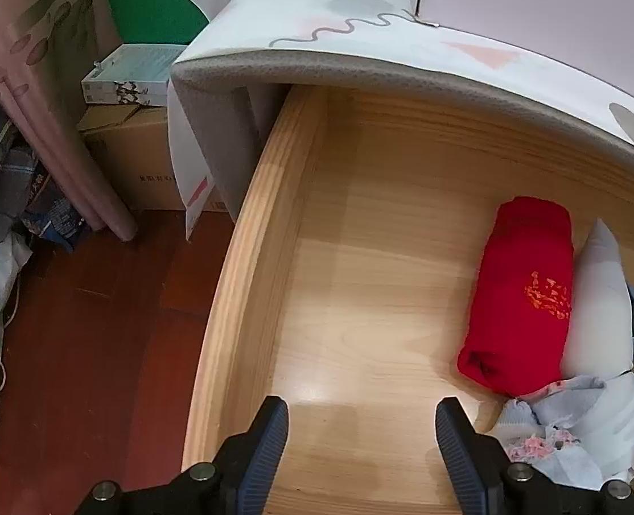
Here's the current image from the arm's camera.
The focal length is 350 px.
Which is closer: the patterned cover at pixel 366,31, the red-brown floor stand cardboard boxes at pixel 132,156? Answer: The patterned cover
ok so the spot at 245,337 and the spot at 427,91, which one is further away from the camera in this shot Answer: The spot at 245,337
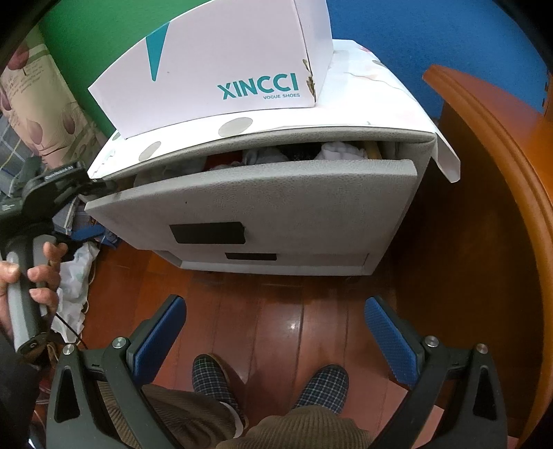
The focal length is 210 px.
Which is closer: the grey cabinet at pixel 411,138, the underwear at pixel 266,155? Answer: The grey cabinet
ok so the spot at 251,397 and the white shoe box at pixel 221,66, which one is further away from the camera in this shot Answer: The spot at 251,397
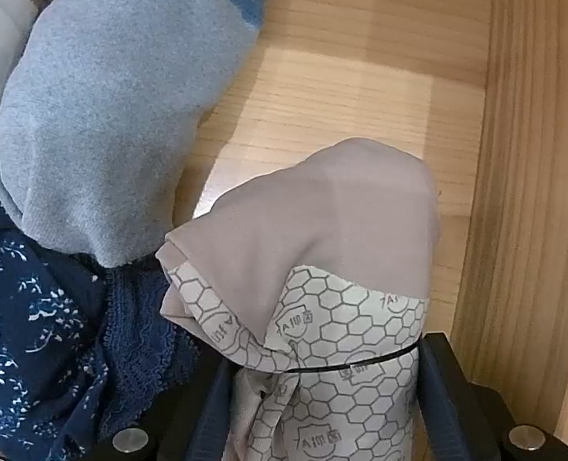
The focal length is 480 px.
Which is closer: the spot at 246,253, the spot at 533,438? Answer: The spot at 533,438
